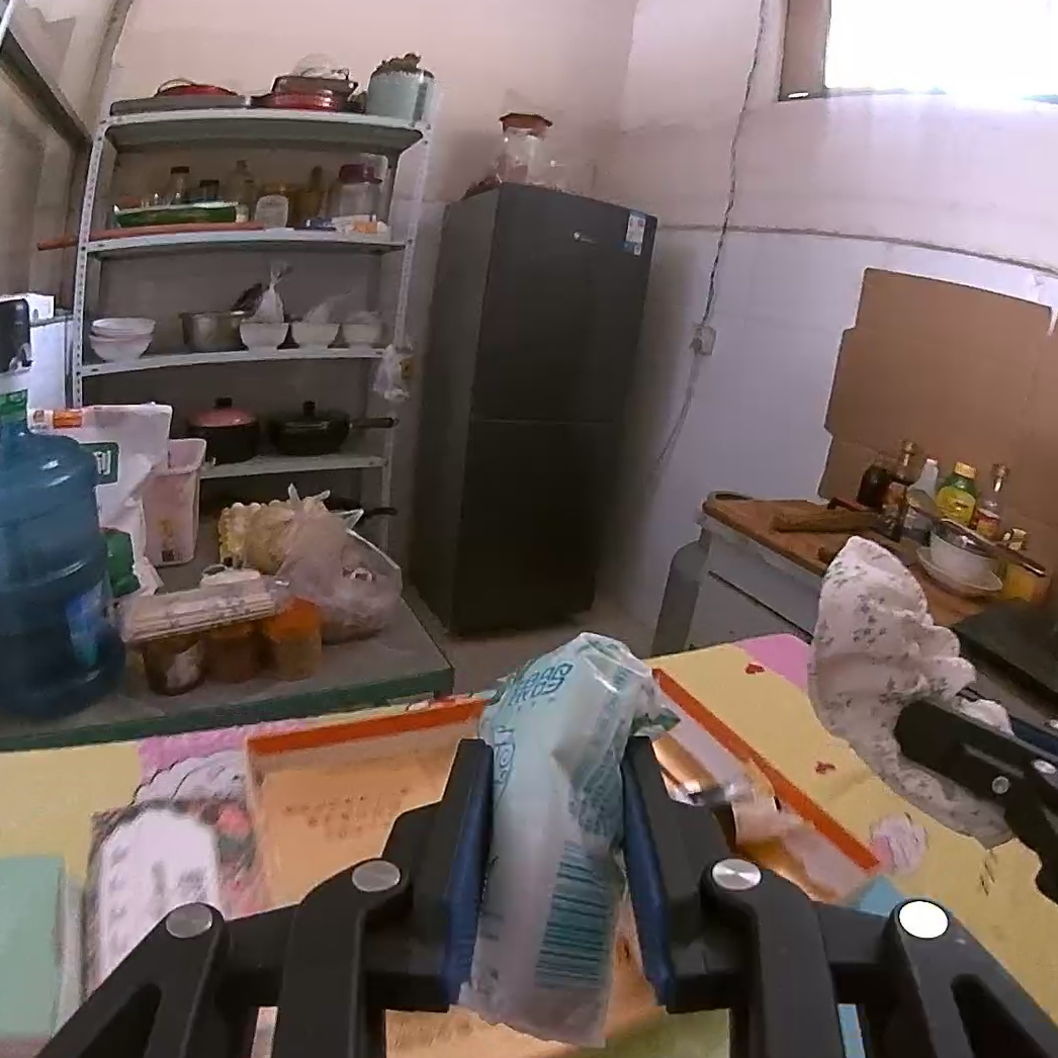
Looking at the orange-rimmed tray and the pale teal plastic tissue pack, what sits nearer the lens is the pale teal plastic tissue pack.
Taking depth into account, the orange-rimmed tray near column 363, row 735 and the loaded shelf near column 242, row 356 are 157 cm apart.
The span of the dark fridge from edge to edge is 71 cm.
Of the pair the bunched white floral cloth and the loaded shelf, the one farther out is the loaded shelf.
